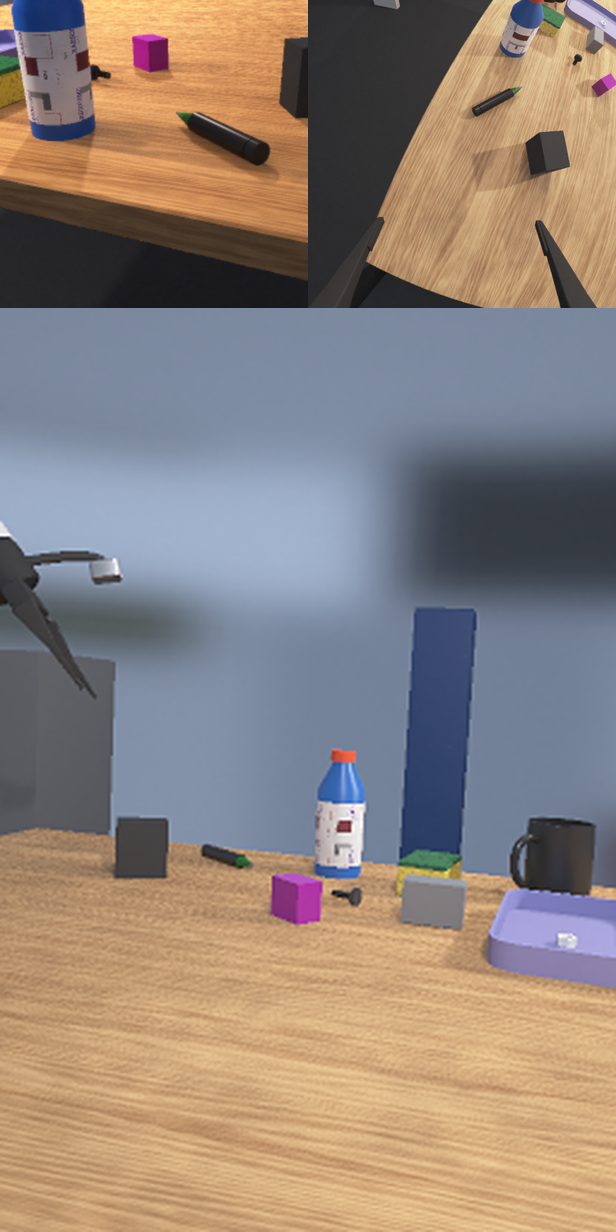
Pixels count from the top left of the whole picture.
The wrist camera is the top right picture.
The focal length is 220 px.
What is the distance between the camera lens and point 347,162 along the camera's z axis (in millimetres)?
1212

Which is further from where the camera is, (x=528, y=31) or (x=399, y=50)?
(x=399, y=50)

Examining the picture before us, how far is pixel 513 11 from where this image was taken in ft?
1.014

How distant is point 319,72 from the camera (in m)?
1.320

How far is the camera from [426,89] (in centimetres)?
133.5

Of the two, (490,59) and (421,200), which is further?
(490,59)

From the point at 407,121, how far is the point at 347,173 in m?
0.492

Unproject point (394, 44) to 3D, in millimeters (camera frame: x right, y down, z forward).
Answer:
(-499, -785, 1393)

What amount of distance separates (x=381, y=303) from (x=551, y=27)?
60.52 inches

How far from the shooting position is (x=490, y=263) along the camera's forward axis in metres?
0.332

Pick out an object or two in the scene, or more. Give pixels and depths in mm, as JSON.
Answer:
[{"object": "sponge", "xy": [551, 21], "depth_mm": 398}, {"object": "bolt", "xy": [577, 59], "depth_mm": 413}, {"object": "bottle", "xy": [521, 26], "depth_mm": 321}, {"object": "block", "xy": [547, 152], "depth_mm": 308}, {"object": "tray", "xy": [596, 17], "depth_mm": 471}, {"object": "marker", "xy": [494, 101], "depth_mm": 370}]

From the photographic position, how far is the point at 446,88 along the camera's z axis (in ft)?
1.275

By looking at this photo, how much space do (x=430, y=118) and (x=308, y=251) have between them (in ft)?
4.495

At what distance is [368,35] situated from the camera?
55.19 inches

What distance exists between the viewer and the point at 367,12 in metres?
1.455

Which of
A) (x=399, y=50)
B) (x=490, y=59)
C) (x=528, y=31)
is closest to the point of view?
(x=528, y=31)

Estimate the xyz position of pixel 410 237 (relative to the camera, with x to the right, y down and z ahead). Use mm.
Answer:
(-86, 136, 334)

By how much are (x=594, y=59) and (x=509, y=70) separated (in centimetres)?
24.5
